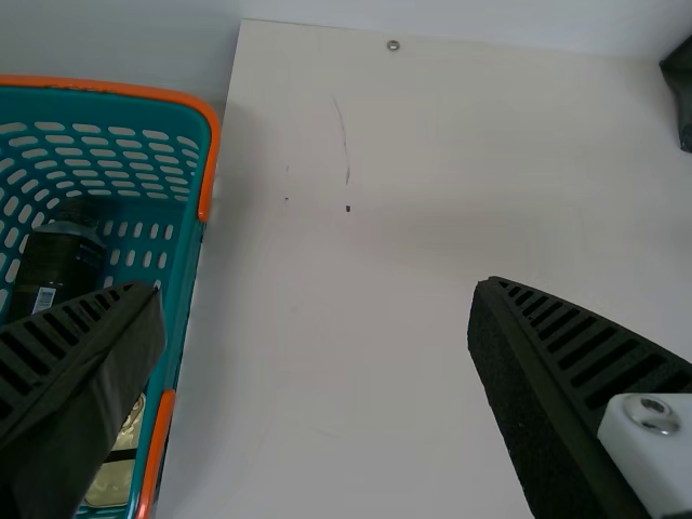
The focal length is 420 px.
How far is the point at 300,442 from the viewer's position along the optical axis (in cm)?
32.4

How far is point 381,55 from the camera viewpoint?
0.46 meters

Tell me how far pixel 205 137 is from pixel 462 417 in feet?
1.01

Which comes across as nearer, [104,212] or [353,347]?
[353,347]

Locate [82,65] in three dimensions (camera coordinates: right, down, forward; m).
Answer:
(-0.339, -0.241, 0.536)

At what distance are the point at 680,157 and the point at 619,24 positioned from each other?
0.517ft

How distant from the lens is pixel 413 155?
42.2 centimetres

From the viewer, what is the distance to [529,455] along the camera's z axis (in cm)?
8.0

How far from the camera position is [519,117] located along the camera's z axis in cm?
44.9

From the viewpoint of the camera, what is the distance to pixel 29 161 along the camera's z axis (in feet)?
1.44

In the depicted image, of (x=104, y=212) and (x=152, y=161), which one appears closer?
(x=152, y=161)

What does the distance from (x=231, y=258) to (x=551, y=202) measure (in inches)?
12.29

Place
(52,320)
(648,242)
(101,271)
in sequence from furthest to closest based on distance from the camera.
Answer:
1. (101,271)
2. (648,242)
3. (52,320)

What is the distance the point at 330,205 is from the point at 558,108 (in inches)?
10.95

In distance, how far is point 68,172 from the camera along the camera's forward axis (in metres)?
0.47

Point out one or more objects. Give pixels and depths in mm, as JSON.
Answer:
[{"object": "scratch", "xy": [344, 134], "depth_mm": 425}, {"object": "screw", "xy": [393, 44], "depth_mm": 470}, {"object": "teal basket", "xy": [181, 270], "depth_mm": 298}, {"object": "dark bottle", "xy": [61, 256], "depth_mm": 435}, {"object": "bench", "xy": [323, 356], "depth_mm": 348}]

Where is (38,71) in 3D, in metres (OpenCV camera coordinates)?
(-0.403, -0.237, 0.547)

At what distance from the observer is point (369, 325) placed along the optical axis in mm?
360
